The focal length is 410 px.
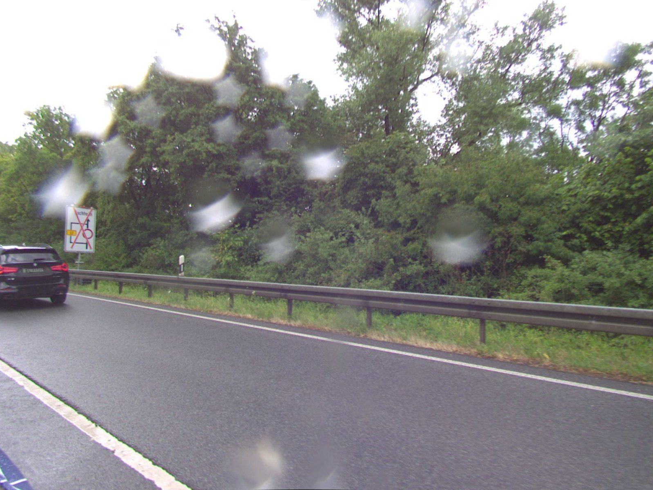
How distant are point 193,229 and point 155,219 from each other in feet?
18.4

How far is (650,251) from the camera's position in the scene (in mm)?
7594

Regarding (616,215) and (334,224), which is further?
(334,224)

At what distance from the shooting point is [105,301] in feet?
38.2

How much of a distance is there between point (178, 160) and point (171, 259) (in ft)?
13.1

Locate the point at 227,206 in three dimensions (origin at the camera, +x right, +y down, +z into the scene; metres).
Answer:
(-3.77, -1.41, 15.30)

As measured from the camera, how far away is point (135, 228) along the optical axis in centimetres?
1914

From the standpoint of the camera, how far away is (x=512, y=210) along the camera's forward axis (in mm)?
8370

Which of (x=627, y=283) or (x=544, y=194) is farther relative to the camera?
(x=544, y=194)

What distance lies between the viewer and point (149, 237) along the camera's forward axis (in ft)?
63.8

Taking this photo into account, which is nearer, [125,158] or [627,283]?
[627,283]

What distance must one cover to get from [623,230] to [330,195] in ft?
26.0

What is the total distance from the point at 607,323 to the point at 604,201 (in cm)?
385

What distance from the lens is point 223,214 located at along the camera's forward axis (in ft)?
51.6

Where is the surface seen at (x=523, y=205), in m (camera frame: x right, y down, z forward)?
(3.96, -0.77, 8.41)

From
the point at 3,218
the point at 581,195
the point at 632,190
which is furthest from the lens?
the point at 3,218

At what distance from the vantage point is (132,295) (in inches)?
515

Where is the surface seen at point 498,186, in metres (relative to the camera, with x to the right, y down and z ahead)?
(3.48, -1.14, 8.42)

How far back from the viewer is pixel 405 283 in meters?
9.14

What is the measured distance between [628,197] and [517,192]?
6.28 ft

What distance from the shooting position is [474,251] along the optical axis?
8849 mm

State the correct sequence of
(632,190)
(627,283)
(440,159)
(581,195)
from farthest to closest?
(440,159) → (581,195) → (632,190) → (627,283)

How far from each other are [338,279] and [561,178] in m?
5.59
